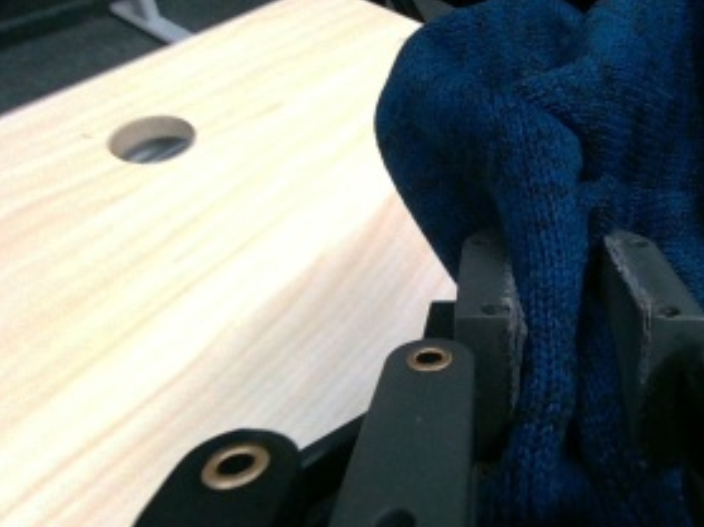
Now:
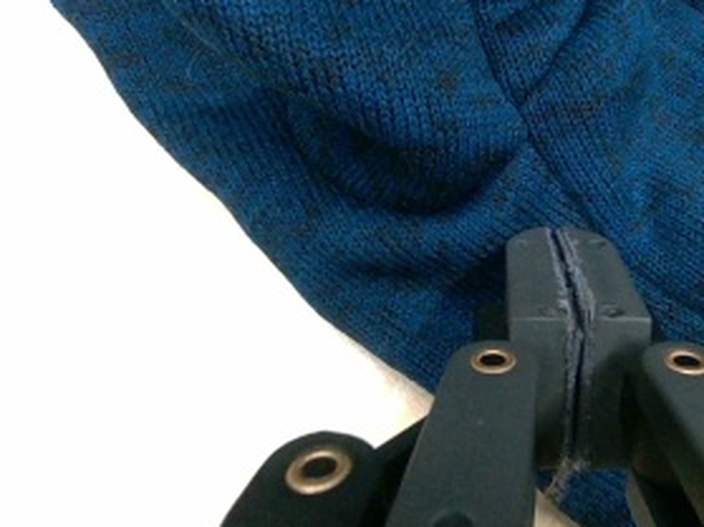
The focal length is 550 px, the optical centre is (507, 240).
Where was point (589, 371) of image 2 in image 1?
moved
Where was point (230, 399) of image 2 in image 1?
out of view
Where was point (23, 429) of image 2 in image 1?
out of view
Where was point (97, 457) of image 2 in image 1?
out of view
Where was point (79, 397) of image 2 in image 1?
out of view
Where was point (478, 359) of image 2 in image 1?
on the gripper
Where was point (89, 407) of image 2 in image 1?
out of view
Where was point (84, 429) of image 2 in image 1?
out of view
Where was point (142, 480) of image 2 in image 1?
out of view
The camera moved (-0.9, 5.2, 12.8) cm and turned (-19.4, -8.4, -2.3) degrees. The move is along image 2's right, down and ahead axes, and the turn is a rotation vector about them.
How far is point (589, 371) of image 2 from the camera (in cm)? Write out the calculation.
Match in image 1: it moved, so can't triangulate
Depth by eye ~ 8.0 cm
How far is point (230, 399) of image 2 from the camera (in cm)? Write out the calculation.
Match in image 1: out of view, so can't triangulate
Depth by eye ~ 10.7 cm
